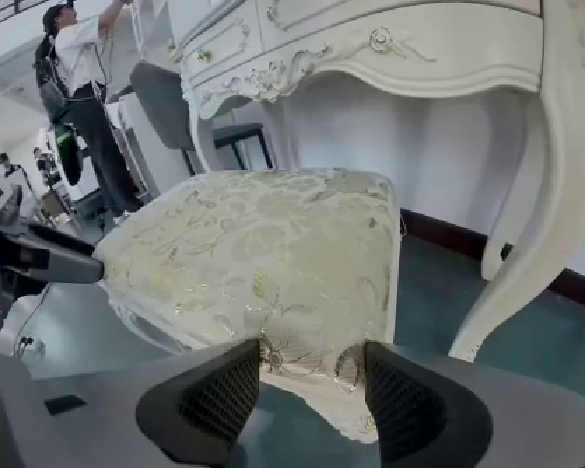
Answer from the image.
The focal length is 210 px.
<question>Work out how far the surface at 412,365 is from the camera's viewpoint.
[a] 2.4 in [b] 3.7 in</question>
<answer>[a] 2.4 in</answer>
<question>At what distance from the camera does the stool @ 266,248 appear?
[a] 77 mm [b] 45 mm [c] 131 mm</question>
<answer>[c] 131 mm</answer>
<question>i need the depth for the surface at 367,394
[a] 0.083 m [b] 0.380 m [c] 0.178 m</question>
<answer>[a] 0.083 m</answer>
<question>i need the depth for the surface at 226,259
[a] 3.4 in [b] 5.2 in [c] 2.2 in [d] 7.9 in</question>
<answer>[b] 5.2 in</answer>
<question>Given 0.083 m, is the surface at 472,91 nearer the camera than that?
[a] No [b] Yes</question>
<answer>[a] No</answer>
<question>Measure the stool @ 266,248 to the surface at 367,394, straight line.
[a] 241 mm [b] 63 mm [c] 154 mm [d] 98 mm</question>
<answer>[d] 98 mm</answer>
